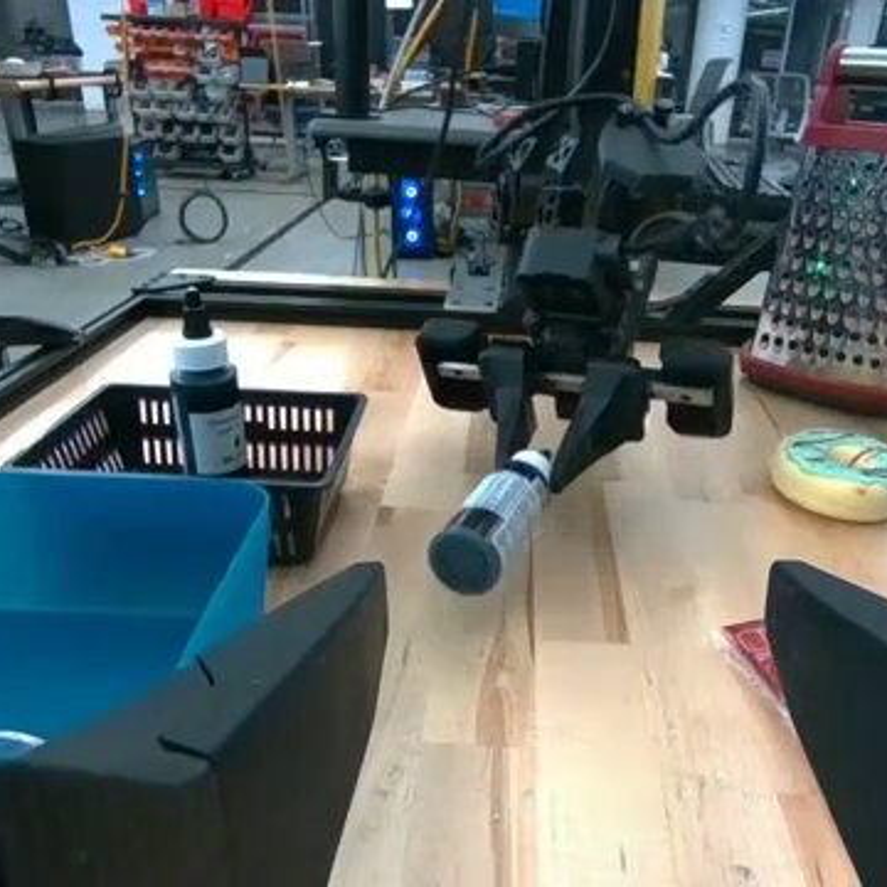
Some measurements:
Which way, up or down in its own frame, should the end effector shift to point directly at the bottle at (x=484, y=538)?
down

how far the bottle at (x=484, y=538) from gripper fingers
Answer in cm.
24.3 cm

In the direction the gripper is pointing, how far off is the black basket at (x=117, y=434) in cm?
33.6 cm

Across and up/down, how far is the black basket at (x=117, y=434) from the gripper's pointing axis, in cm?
left 23.7 cm / down 9.1 cm

